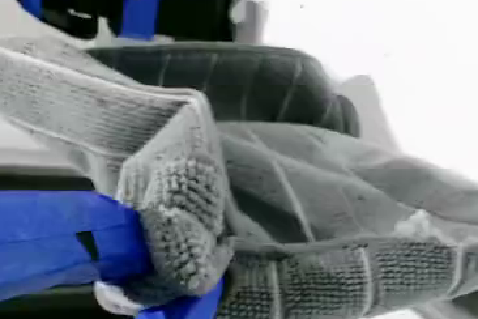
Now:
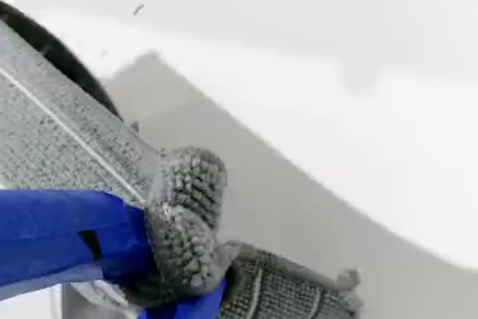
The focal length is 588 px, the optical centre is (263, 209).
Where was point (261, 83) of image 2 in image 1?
out of view
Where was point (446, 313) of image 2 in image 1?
out of view
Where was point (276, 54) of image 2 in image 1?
out of view
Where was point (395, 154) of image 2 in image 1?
out of view
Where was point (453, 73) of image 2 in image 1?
out of view
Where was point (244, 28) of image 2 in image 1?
out of view
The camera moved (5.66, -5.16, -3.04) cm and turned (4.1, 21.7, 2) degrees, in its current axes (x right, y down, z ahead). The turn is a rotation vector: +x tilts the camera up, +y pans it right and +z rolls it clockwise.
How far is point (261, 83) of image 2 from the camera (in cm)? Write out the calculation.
Match in image 1: out of view, so can't triangulate
Depth ≈ 25.3 cm
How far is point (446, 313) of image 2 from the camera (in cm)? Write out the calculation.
Match in image 1: out of view, so can't triangulate
Depth ≈ 20.3 cm
